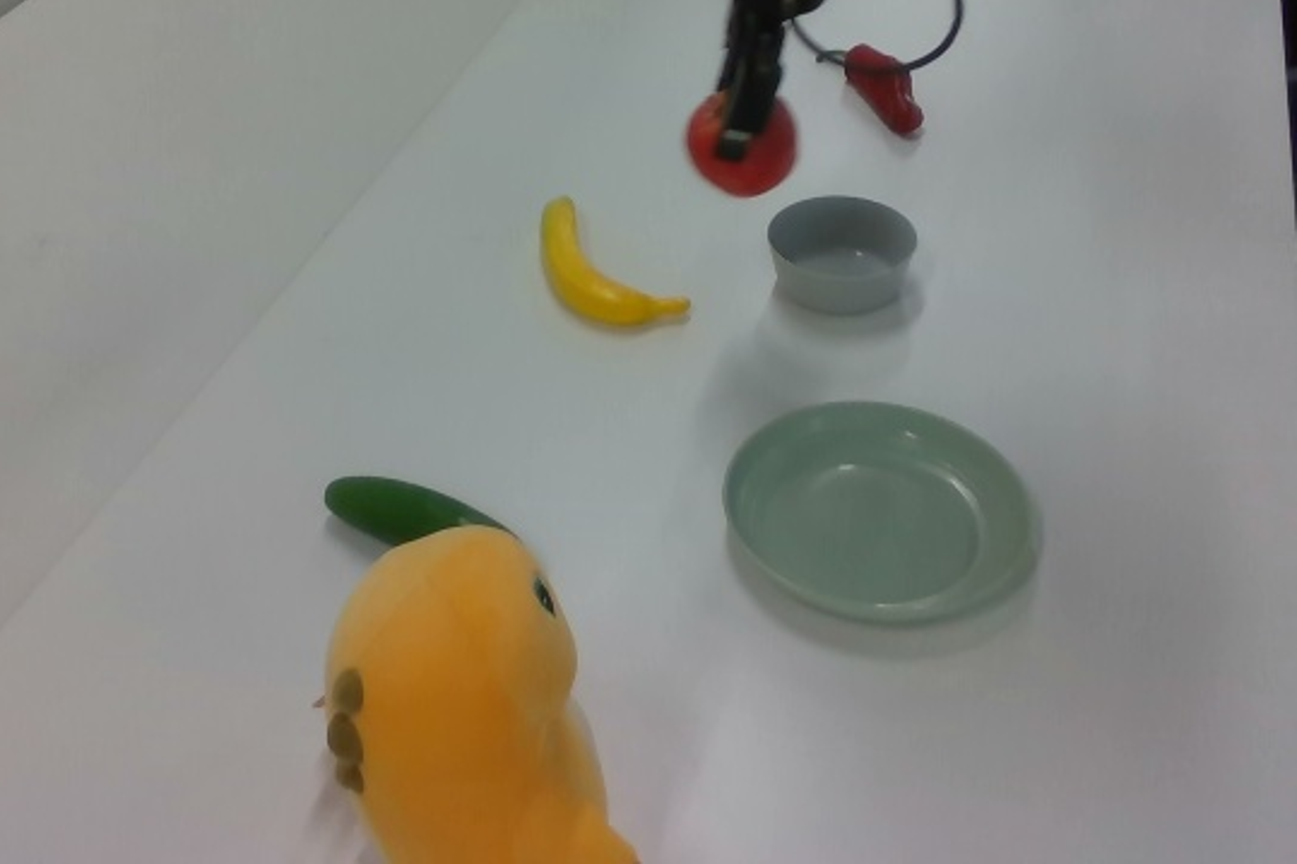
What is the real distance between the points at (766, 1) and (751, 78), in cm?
4.9
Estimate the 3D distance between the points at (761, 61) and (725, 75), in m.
0.046
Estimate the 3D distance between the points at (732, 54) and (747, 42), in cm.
2.5
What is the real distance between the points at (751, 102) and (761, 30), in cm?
4.7
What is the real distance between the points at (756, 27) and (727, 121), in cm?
6.5
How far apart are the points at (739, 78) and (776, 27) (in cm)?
4.2
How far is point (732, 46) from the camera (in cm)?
98.0
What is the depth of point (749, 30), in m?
0.955
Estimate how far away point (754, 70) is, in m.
0.940
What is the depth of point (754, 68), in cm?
94.0
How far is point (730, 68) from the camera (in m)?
0.985
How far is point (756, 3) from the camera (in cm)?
94.0
